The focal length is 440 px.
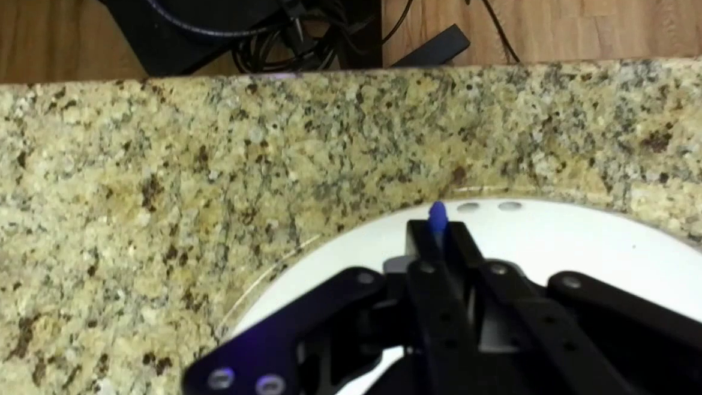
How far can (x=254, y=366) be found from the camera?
0.288 feet

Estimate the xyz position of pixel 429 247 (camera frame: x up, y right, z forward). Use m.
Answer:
(-0.016, 0.026, 0.144)

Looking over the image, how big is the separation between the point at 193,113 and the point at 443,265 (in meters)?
0.255

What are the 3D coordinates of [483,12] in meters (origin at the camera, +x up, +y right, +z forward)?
(0.521, 0.374, 1.233)

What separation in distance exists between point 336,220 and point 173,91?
15.6 cm

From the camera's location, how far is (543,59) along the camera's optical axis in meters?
1.193

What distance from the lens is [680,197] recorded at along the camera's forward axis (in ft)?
0.928

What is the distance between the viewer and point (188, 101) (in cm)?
32.7

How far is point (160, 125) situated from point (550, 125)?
0.277m

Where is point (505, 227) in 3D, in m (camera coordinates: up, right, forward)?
(-0.020, 0.106, 0.298)

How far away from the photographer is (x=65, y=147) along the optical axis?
331mm

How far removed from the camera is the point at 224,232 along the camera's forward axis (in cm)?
31.0

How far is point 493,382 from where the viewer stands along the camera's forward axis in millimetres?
77

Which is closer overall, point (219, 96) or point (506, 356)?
point (506, 356)

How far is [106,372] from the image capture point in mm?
304

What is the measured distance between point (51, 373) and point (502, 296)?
1.073ft

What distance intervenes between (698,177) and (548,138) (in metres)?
0.098

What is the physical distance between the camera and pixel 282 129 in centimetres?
31.7

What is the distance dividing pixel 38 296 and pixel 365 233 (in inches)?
9.25

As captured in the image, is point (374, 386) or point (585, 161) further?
point (585, 161)

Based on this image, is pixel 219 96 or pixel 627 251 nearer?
pixel 627 251
